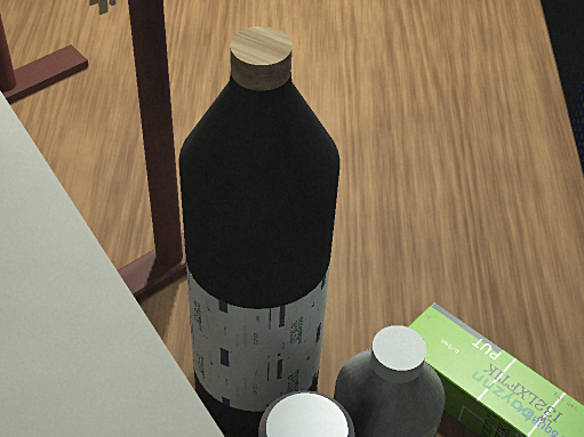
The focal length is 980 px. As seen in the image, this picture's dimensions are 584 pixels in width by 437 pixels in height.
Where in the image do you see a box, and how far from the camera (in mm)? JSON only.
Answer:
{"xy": [532, 417], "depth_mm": 656}

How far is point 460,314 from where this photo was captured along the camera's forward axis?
0.757m

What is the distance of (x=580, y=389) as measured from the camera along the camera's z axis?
2.348ft

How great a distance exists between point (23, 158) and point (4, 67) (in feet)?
1.547

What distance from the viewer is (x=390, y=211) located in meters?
0.825

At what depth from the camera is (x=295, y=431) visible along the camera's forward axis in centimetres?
53.4

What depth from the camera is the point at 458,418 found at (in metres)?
0.692

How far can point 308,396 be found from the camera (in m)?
0.549

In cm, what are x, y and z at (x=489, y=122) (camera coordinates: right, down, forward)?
(18.1, -8.8, 90.2)

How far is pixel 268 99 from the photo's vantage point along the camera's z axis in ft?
1.576

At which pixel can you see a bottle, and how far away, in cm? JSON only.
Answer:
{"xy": [390, 415], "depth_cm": 55.4}

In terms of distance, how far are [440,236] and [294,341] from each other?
250 millimetres

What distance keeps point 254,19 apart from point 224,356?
481 mm

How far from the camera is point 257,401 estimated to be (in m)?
0.638

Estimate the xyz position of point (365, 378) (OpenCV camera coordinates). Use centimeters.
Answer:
(4.2, 9.1, 55.9)
